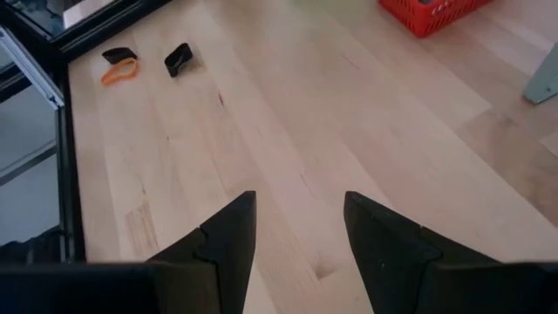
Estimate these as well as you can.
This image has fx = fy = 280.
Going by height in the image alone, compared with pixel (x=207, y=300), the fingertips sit higher.
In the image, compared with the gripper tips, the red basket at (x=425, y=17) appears higher.
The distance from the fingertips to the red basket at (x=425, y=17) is 29.8 cm.
